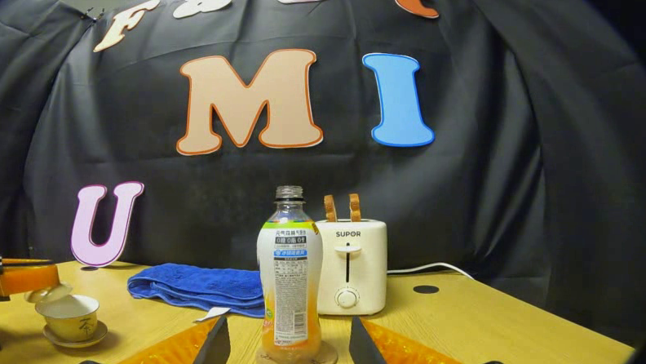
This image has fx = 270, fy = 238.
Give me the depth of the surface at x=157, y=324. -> Roughly 27.8 centimeters.
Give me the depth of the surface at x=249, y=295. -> Roughly 41.0 centimeters.
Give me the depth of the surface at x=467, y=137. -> Roughly 61.4 centimeters.
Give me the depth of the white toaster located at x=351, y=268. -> Roughly 37.4 centimeters.
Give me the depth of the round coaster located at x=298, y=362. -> Roughly 22.3 centimeters.
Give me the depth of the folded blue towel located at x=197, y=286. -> Roughly 42.3 centimeters.
